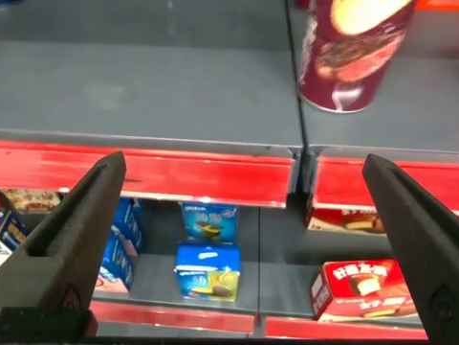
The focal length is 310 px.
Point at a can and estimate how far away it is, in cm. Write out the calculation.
Location: (356, 28)
Endpoints: (303, 43), (390, 59)
Size in the image = sqrt((390 - 303)^2 + (59 - 43)^2) = 88 px
True size ≈ 6.1 cm
Depth = focal length * true size / size in the image = 310 * 6.1 / 88 = 21.5 cm
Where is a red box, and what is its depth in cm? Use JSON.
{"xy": [358, 288], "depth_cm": 44.8}
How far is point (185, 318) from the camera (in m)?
0.534
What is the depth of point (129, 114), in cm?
25.3
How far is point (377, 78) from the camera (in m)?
0.226
